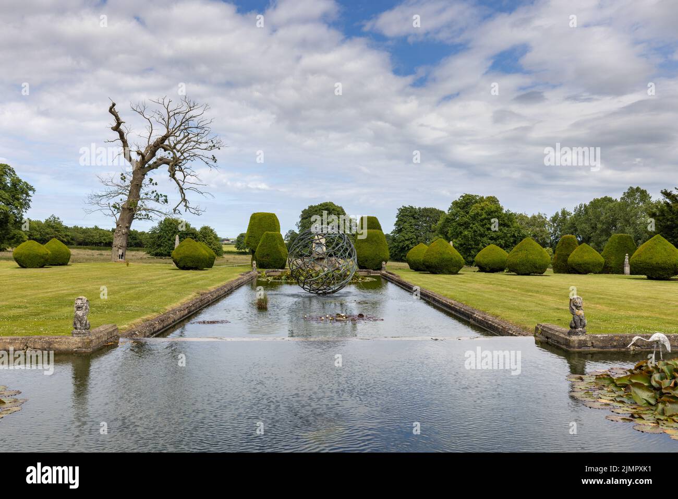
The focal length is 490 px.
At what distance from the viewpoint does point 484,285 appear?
2486 centimetres

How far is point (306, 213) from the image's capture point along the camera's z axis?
71875mm

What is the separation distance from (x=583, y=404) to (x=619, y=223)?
6136 centimetres

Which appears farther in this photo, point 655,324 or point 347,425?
point 655,324

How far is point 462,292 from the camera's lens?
21375 mm

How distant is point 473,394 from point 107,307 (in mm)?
11976

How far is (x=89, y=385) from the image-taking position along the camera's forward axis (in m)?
7.16

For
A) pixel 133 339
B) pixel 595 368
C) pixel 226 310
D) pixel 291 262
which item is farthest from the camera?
pixel 291 262

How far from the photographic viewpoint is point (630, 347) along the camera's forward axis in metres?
9.84

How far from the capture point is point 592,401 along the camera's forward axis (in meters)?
6.46

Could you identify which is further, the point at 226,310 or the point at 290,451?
the point at 226,310

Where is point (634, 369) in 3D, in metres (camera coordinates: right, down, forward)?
(4.34, 1.76, 7.18)

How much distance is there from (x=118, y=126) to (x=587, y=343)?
3483 centimetres

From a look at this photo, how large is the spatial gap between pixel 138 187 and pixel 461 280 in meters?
24.3

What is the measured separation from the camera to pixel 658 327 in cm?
1177

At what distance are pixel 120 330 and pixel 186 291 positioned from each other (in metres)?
8.54

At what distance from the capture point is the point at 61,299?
53.6 ft

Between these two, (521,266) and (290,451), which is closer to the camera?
(290,451)

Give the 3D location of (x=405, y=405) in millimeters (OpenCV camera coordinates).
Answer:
(844, 1977, 6211)

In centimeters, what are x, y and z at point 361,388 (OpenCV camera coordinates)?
(33, 199, 702)

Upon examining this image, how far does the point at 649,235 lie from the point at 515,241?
575 inches

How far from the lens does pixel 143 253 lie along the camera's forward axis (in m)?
65.8
